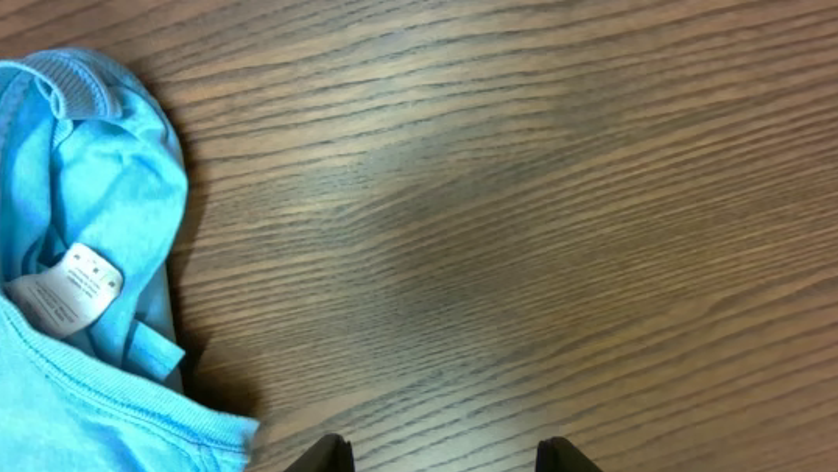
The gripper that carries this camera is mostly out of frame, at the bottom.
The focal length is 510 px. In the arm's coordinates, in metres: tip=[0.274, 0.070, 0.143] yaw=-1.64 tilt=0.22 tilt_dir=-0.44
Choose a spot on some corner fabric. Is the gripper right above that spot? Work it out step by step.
Corner fabric: at (78, 435)
Where the gripper would land: (418, 281)
Gap right in the picture ~ -0.145 m
Gap up in the picture ~ -0.058 m
Picture right, in the arm's axes = (cos(yaw), sin(yaw)) = (cos(-1.64), sin(-1.64)) = (-0.069, -0.998)
Picture up, in the arm's axes = (-sin(yaw), cos(yaw)) = (0.998, -0.069)
Move = gap right * picture right + gap up * picture up = -0.145 * (-0.069, -0.998) + (-0.058) * (0.998, -0.069) = (-0.048, 0.149) m
Goal = tip + move = (0.274, 0.070) + (-0.048, 0.149) = (0.226, 0.219) m
Length of the move = sqrt((-0.048)**2 + 0.149**2) = 0.157 m
Lined up (within 0.02 m)? 0.157 >= 0.02, so no
